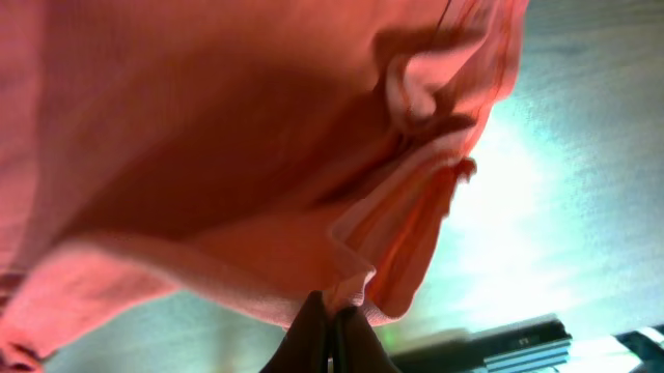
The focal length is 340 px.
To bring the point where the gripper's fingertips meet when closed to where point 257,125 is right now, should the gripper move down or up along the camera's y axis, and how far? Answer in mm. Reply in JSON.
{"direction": "up", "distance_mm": 75}

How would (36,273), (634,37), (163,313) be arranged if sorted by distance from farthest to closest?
(163,313) → (36,273) → (634,37)

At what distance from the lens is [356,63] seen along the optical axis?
209 millimetres

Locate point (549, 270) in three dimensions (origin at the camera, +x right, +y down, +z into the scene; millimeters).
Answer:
(221, 86, 335)

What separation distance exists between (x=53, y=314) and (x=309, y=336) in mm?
354

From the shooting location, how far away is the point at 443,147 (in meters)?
0.227

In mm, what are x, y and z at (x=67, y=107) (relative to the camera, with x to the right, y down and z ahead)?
(-164, -49, 209)

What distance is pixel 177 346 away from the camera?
350 millimetres

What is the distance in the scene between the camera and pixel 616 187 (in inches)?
11.14

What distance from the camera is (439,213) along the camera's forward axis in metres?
0.241

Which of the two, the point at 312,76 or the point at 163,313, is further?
the point at 163,313

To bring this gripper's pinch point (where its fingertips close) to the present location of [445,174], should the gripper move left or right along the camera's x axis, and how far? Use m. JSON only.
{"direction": "right", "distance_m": 0.082}

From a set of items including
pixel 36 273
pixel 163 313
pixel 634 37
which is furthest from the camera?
pixel 163 313

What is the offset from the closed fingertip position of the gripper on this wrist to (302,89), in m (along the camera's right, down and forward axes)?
(-0.017, -0.096, 0.121)

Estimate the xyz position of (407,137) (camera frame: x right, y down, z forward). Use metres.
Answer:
(0.053, -0.033, 0.230)

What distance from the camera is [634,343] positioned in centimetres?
42.4

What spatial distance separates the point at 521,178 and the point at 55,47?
0.328 meters

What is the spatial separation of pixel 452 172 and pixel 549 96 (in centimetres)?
8.4

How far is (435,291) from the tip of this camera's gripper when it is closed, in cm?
27.4

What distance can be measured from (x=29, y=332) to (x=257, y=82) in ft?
1.075

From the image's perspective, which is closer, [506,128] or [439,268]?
[506,128]

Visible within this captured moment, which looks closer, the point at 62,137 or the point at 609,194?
the point at 62,137

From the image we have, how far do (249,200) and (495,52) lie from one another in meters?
0.195

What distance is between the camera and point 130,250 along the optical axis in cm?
27.1

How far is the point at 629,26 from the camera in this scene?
0.693 ft

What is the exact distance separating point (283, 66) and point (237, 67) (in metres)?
0.028

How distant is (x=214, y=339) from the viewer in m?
0.348
